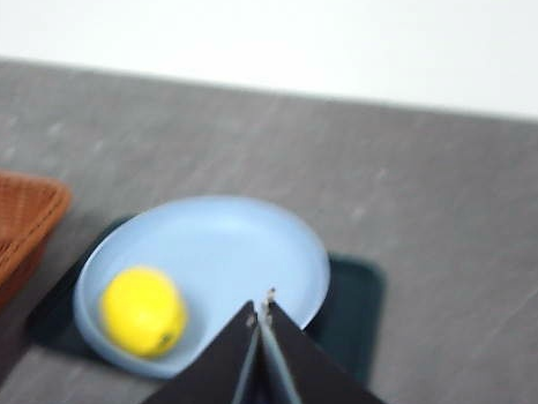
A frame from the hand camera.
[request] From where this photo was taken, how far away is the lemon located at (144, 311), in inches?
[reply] About 14 inches
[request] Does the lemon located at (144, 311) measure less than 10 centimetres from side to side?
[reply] Yes
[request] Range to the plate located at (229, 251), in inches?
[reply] About 18 inches
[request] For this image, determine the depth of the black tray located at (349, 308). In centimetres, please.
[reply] About 42 centimetres
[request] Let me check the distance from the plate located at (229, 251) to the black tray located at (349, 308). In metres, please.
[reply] About 0.12 metres
